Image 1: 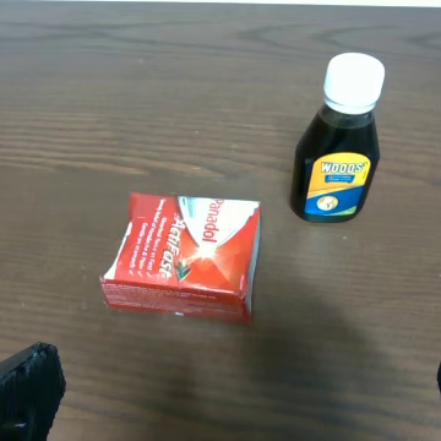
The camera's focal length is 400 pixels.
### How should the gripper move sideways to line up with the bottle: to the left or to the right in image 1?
Right.

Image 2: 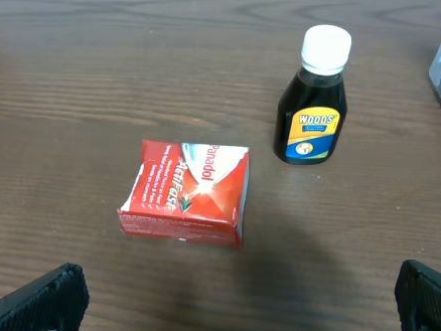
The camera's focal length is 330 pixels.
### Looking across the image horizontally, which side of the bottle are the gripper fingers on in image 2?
Left.

